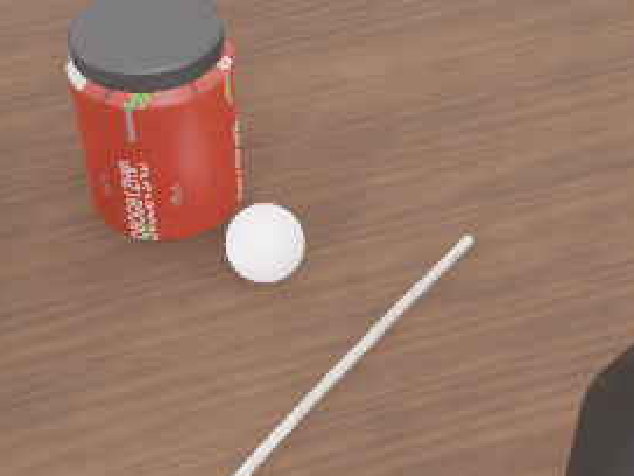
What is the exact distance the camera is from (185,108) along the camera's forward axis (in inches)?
24.98

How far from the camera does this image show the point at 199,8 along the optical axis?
2.157 feet

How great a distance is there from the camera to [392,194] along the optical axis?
2.377 ft

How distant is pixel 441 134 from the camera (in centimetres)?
76.6

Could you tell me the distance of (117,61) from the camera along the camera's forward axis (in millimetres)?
623

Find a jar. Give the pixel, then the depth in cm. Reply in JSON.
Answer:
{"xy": [157, 110], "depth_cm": 62.9}

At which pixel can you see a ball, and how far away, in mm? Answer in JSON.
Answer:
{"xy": [264, 243], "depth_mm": 643}

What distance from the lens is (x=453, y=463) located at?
0.58 m
